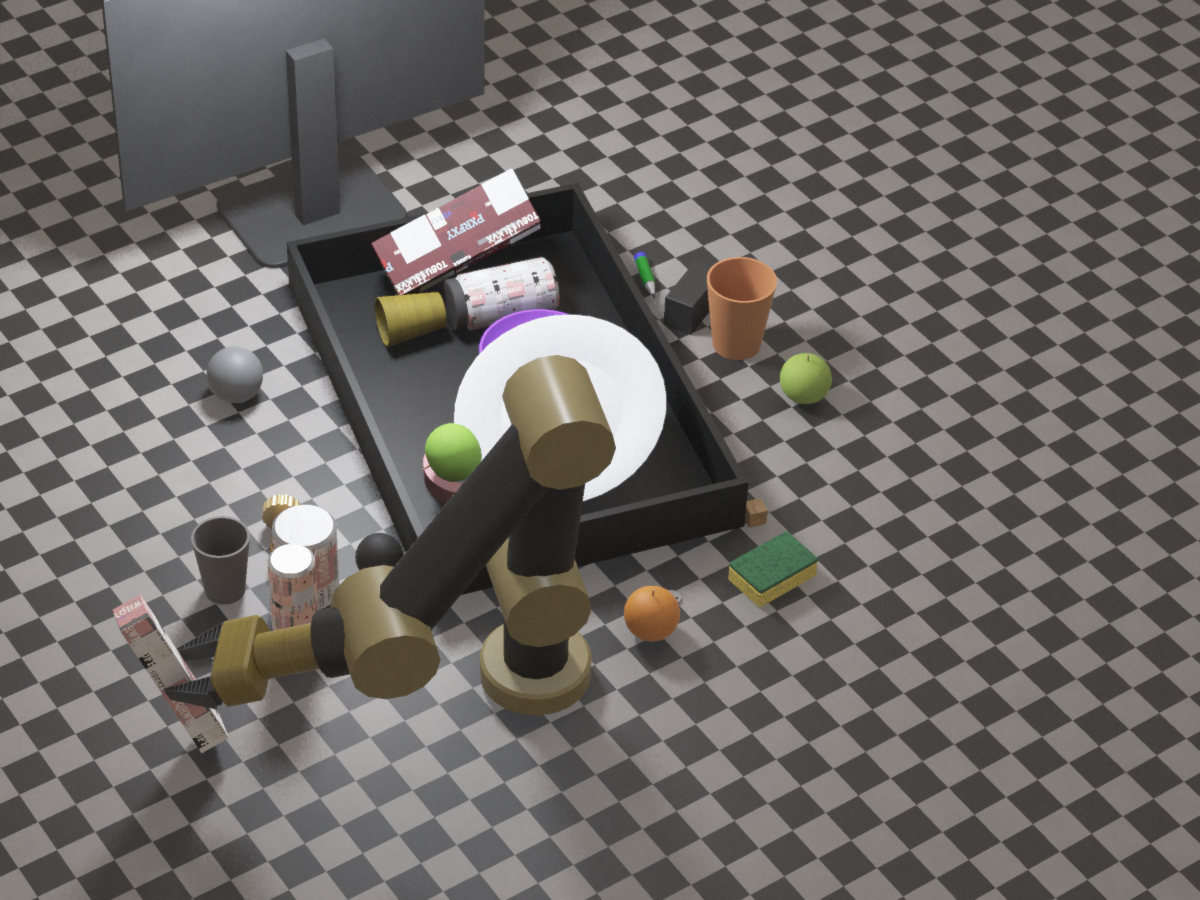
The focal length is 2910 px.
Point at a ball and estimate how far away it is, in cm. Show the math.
Pixel: (234, 374)
Edge pixels: (206, 374), (262, 374)
Apparent span = 262 - 206 = 56 px
True span: about 6.9 cm
Depth = focal length * true span / apparent span = 2910 * 6.9 / 56 = 358.6 cm
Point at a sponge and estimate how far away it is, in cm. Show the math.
Pixel: (773, 569)
Edge pixels: (738, 588), (807, 549)
Apparent span = sqrt((807 - 738)^2 + (588 - 549)^2) = 79 px
True span: about 9.7 cm
Depth = focal length * true span / apparent span = 2910 * 9.7 / 79 = 357.3 cm
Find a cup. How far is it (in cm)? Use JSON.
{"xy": [408, 316], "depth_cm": 368.4}
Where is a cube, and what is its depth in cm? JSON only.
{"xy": [756, 513], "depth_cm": 349.3}
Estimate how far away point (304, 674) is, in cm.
331.4
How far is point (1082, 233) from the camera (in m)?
3.932
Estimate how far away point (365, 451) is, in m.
3.558
